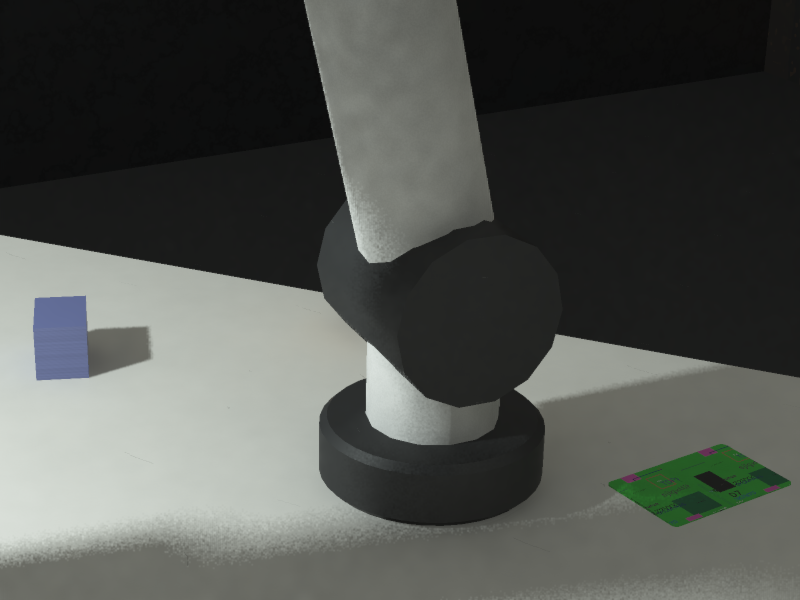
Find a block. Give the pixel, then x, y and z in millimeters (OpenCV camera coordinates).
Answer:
[61,338], at (-199, 23, 1020)

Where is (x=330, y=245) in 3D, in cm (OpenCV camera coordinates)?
(-3.6, -2.8, 90.3)

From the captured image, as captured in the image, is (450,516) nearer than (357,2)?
No

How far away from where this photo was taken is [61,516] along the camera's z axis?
2.901 ft

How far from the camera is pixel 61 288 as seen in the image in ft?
3.797

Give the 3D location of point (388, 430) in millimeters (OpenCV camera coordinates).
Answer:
(-6, 67, 897)

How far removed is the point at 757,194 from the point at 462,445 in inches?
114.02

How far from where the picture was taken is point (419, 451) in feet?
2.899

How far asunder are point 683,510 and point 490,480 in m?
0.106

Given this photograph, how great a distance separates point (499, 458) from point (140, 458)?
0.660 feet

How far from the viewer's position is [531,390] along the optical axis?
40.62 inches

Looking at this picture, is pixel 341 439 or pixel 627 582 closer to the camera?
pixel 627 582

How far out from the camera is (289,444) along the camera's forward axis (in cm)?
96.2

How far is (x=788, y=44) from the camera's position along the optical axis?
448.3cm

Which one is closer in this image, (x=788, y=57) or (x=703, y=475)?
(x=703, y=475)

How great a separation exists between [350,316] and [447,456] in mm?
87

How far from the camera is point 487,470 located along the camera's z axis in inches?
34.45

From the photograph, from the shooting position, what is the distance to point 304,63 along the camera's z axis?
386.5 centimetres
